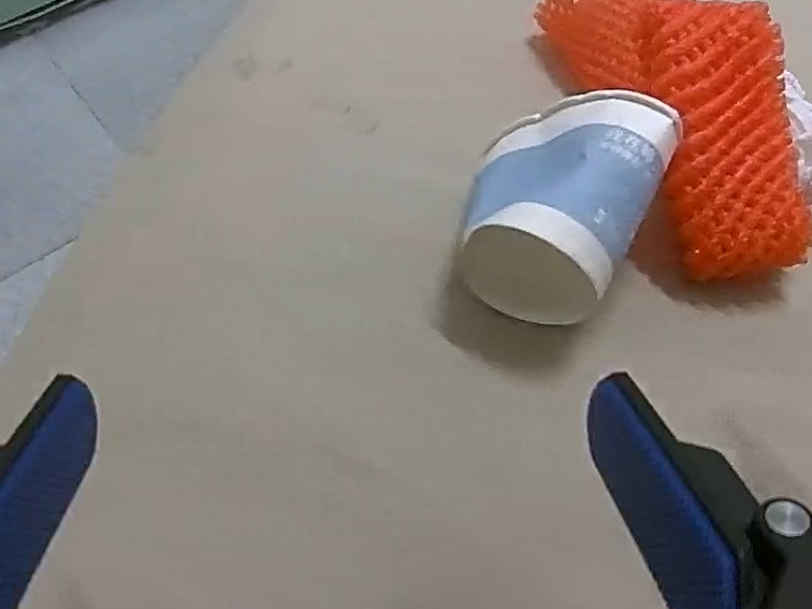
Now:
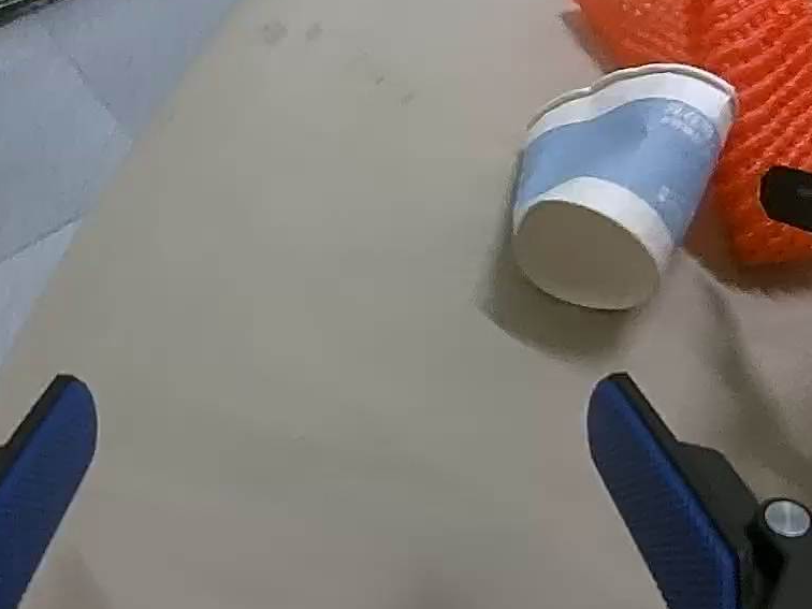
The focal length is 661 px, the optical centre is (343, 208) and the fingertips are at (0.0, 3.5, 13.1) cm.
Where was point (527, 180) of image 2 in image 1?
[477, 205]
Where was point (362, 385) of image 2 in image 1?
[324, 398]
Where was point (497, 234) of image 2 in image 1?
[450, 256]
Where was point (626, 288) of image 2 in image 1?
[567, 306]
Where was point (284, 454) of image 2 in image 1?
[258, 463]
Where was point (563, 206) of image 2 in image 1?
[502, 230]
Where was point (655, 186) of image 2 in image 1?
[592, 209]
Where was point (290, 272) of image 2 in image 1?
[260, 293]
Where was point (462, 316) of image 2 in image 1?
[418, 333]
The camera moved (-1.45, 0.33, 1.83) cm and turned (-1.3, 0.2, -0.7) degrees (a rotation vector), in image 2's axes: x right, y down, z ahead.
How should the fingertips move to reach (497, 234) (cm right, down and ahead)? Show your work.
In image 1: (450, 256)
Lens distortion: small
With the camera's turn undone = (450, 256) rotated by (1.3, -0.2, 0.7) degrees = (447, 242)
Shift in x = 447 − 497 = -50 px
Pixels from centre = 447 − 343 = 104 px
Depth = (focal length × move right − pixels from centre × move ahead) / shift = (661 × (-1.45) − 104 × 1.83) / (-50) = (-958.45 − 190.32) / (-50) = -1148.77 / (-50) = 23.0 cm
Right of the camera = (x − centre x) × depth / focal length = (497 − 343) × 23.0 / 661 = 5.4 cm
Down from the camera = (y − centre y) × depth / focal length = (234 − 208) × 23.0 / 661 = 0.9 cm
Offset = (right, down, depth) − fingertips = (5.4, 0.9, 23.0) − (0.0, 3.5, 13.1) = (5.4, -2.6, 9.9) cm
Would the fingertips close on that exact spot? no
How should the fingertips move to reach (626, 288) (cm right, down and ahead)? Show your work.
In image 1: (567, 306)
Lens distortion: too large to triangulate
Depth by eye ≈ 19.1 cm
Right of the camera ≈ 8.8 cm
Down from the camera ≈ 2.5 cm
Offset = (right, down, depth) − fingertips = (8.8, 2.5, 19.1) − (0.0, 3.5, 13.1) = (8.8, -1.0, 6.0) cm
Would the fingertips close on that exact spot? no
